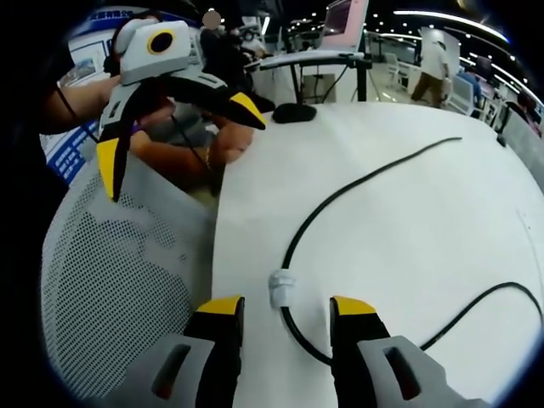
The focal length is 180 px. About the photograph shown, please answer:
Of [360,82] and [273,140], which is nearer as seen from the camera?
[273,140]

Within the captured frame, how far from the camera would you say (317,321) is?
12.9 centimetres

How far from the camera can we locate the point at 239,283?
16.3 cm

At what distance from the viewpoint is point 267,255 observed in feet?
0.584

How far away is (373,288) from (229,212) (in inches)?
7.31

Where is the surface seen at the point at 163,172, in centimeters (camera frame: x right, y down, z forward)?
(-26.1, -8.7, 33.3)

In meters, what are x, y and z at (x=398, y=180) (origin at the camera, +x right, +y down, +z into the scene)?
(0.165, -0.043, 0.210)

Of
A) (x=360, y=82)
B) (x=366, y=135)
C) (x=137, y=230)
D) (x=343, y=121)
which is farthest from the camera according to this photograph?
(x=360, y=82)

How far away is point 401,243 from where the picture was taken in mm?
157

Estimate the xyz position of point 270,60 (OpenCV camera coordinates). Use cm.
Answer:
(-2.4, -36.1, 31.9)

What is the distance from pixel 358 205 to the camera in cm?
19.7

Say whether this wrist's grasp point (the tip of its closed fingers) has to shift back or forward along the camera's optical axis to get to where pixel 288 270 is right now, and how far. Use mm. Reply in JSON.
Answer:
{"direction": "forward", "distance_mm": 35}

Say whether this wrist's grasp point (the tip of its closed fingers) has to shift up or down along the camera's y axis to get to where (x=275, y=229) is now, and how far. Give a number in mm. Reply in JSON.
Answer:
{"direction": "up", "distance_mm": 41}

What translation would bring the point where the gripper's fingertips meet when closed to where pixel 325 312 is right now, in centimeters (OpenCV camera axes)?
(3.4, 2.5, 0.8)

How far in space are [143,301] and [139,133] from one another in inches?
16.46

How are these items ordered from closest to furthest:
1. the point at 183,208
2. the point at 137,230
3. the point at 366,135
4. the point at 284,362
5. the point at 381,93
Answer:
the point at 284,362 < the point at 137,230 < the point at 183,208 < the point at 366,135 < the point at 381,93

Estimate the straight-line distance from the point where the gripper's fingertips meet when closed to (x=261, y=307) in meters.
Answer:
0.039

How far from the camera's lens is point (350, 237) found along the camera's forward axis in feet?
0.571

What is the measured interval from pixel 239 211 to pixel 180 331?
0.167 meters

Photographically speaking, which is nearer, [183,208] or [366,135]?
[183,208]

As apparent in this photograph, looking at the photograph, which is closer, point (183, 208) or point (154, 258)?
point (154, 258)

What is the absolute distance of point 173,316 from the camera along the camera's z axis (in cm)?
14.8

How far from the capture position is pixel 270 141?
12.47 inches

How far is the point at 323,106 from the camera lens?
40.1 cm

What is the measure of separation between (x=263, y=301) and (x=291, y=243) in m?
0.063

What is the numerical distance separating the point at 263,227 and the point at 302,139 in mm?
189

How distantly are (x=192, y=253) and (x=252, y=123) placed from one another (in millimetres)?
170
